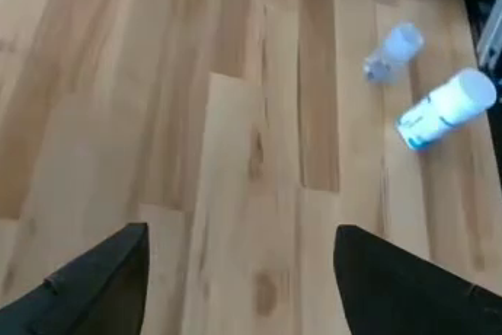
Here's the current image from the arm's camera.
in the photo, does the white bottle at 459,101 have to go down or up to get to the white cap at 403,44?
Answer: Up.
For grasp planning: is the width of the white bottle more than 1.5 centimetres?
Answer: Yes.
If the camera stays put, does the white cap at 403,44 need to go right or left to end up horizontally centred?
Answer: Left.
